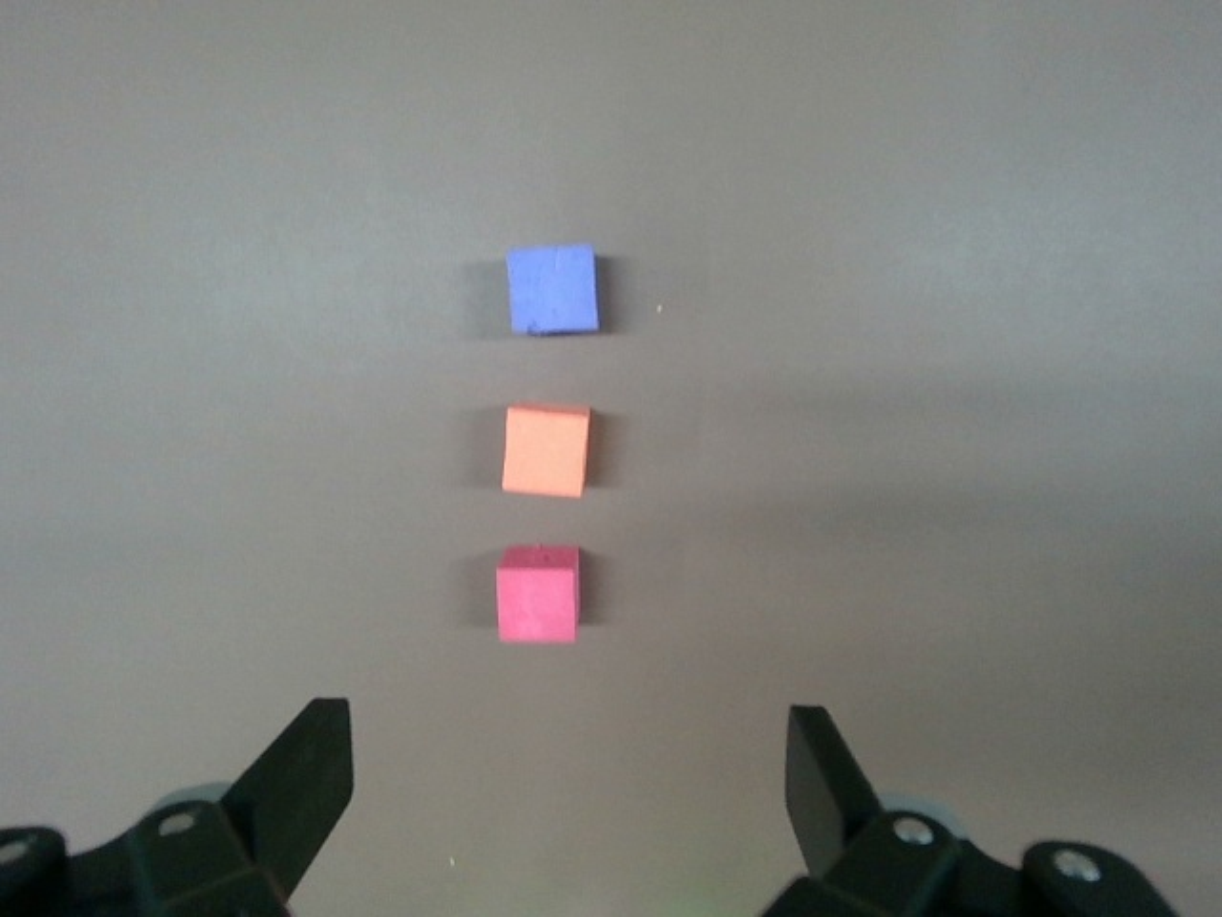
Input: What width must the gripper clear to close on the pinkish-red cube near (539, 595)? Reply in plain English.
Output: Somewhere near 6.6 cm.
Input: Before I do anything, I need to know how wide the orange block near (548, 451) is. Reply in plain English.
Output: 6.2 cm, roughly.
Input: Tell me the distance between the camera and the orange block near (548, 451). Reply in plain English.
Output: I'd estimate 55.7 cm.
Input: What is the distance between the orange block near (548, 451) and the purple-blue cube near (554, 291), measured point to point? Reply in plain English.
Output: They're about 11.8 cm apart.
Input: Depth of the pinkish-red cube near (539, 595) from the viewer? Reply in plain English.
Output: Approximately 57.0 cm.
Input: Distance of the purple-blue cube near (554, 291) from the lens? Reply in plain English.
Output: It's 52.9 cm away.
